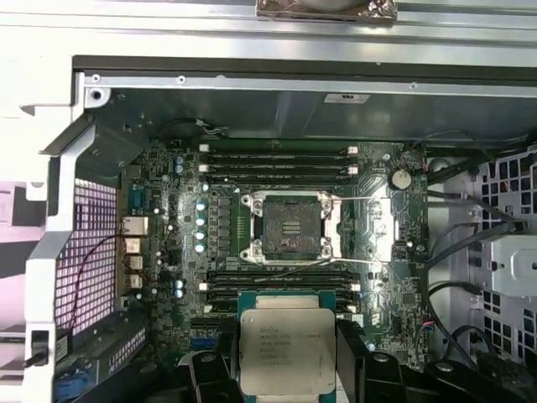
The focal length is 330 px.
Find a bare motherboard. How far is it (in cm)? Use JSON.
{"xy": [243, 214], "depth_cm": 34.3}
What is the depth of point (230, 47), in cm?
19.5
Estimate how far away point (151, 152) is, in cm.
34.4
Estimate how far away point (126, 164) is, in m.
0.29
